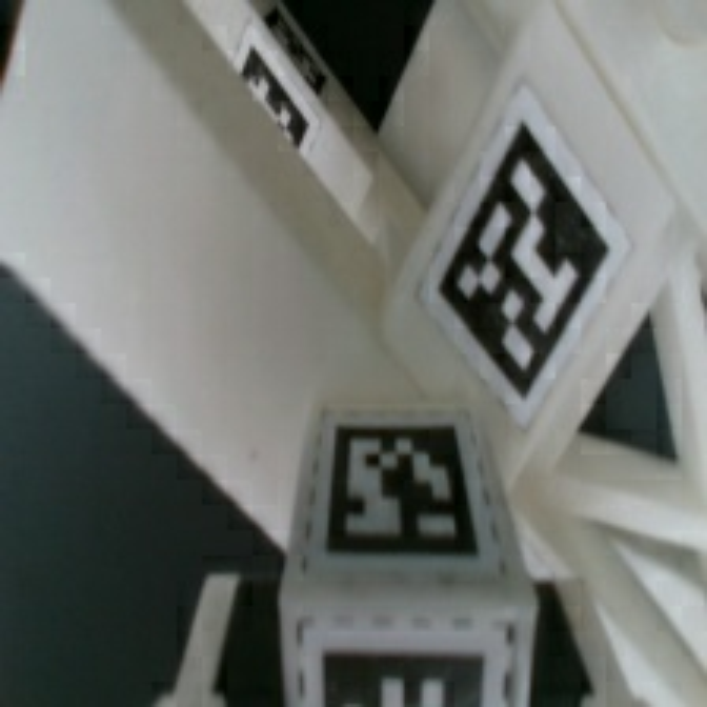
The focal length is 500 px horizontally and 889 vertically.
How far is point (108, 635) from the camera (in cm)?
22.3
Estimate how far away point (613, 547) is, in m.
0.107
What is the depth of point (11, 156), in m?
0.082
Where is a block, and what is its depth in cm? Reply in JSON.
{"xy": [405, 582], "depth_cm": 6.1}
